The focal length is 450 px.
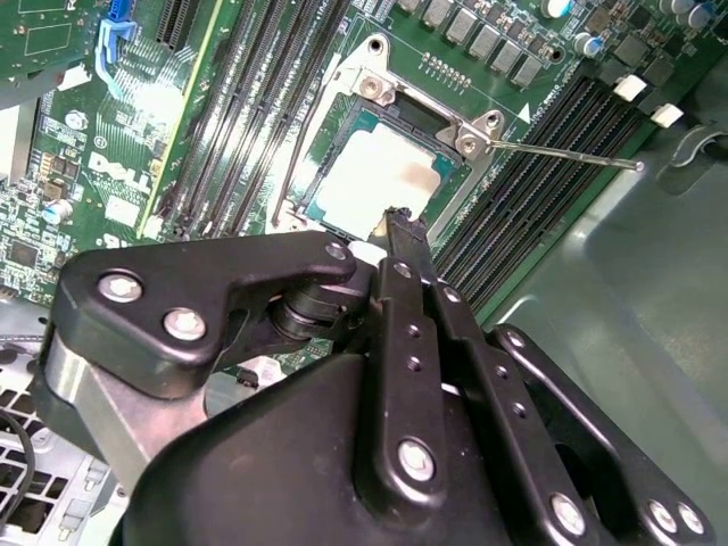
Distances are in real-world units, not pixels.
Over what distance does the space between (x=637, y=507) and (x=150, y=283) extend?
0.094 meters

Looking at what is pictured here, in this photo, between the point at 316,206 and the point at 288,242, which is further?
the point at 316,206

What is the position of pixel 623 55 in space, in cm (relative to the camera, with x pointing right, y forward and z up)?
(9.8, 16.7, 8.1)

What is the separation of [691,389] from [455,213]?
0.361 feet

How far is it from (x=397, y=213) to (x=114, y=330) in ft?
0.370

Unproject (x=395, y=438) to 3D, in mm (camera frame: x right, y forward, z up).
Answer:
(5, 65, -24)

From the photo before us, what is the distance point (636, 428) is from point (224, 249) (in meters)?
0.141

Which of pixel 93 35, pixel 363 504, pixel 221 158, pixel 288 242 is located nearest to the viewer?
pixel 363 504

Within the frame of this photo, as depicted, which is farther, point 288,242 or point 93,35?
point 93,35

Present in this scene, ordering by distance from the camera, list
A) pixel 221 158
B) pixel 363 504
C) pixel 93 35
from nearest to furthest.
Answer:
1. pixel 363 504
2. pixel 93 35
3. pixel 221 158

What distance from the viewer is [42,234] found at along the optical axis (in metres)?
0.209

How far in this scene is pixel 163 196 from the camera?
0.178 meters

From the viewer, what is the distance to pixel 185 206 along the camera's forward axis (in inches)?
7.73

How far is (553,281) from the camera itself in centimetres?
21.1

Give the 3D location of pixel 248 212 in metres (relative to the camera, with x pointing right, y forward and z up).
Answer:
(-0.051, 0.202, 0.026)

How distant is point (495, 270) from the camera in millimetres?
222

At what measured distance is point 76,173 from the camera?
0.193 m

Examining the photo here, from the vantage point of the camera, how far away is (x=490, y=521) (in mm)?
68

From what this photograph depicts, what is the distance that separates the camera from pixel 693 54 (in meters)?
0.172

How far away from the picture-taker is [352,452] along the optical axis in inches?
2.67

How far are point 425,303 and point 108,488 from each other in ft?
0.716

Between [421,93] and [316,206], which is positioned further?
[316,206]
